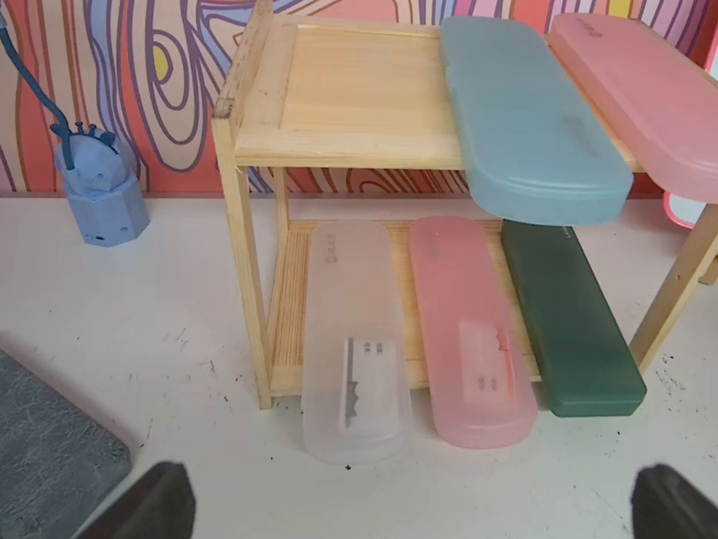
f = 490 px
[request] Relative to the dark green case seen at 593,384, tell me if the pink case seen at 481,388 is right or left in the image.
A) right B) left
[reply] B
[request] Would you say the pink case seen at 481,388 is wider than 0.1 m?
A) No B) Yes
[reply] A
